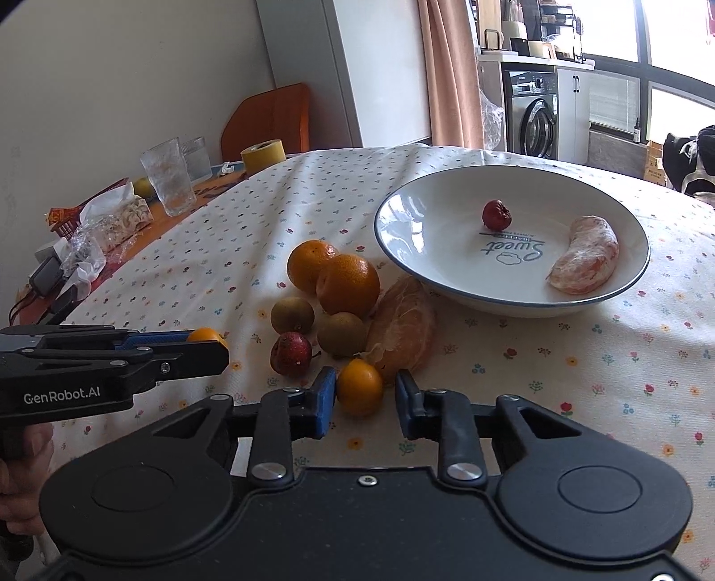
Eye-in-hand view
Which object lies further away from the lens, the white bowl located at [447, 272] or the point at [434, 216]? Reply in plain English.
I'd go with the point at [434, 216].
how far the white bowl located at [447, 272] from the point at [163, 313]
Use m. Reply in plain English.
Roughly 0.249 m in a straight line.
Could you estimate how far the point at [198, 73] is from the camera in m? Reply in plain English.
About 1.007 m from the camera.
